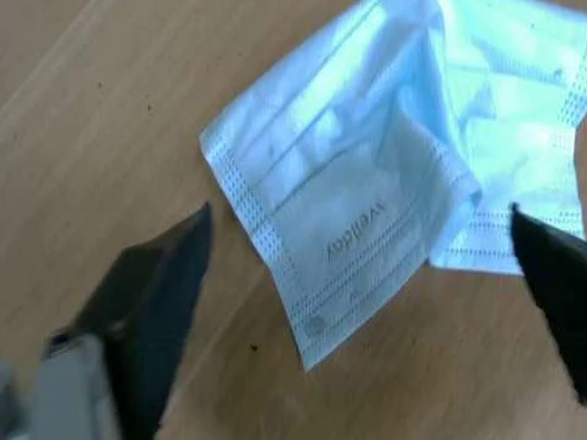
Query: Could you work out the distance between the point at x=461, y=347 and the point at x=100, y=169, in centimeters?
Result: 16.9 cm.
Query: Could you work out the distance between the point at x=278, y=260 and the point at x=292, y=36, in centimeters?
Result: 8.3 cm.
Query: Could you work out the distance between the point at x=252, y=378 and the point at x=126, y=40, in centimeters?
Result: 14.3 cm.
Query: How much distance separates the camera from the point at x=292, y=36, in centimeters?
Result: 18.5 cm.
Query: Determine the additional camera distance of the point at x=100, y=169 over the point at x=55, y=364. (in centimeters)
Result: 11.6 cm.
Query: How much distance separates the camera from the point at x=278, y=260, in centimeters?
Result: 15.7 cm.
